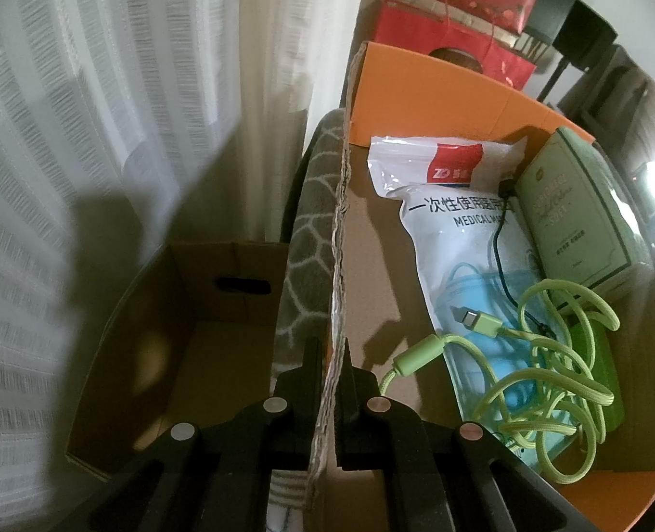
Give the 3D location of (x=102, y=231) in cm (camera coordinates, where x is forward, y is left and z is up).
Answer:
(21.7, 20.9, 3.4)

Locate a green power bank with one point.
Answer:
(611, 385)

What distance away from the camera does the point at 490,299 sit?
6.53 inches

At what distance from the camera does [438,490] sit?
46 mm

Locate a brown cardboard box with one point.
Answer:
(173, 346)

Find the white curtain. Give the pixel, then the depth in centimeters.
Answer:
[86,153], 15.9 centimeters

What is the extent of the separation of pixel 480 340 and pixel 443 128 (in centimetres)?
16.6

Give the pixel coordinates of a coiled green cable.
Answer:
(558, 371)

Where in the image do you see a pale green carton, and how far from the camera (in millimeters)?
(568,212), 160 millimeters

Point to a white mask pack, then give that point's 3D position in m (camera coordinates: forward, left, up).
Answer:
(448,212), at (0.190, -0.083, 0.037)

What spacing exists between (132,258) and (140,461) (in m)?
0.289

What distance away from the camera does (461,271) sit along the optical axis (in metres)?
0.173

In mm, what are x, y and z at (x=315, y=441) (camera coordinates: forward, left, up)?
(69, 3, -46)

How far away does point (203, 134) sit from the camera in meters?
0.247

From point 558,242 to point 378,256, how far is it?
0.140 m

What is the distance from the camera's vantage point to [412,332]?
171mm

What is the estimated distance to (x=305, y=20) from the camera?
6.82 inches

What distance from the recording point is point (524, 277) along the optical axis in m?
0.180

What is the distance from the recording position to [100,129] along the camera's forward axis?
16.4 centimetres

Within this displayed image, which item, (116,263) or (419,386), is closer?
(419,386)

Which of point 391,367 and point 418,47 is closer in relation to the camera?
point 391,367

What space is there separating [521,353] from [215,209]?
357mm
